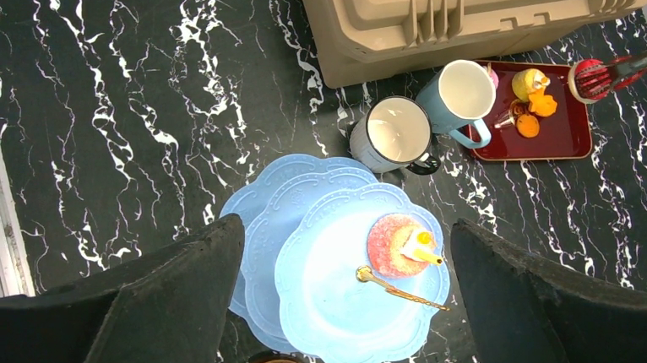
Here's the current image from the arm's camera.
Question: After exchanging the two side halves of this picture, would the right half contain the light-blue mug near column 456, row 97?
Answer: no

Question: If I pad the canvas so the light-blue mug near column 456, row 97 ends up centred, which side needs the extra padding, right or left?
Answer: right

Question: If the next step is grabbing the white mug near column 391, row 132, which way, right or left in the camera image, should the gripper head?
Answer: right

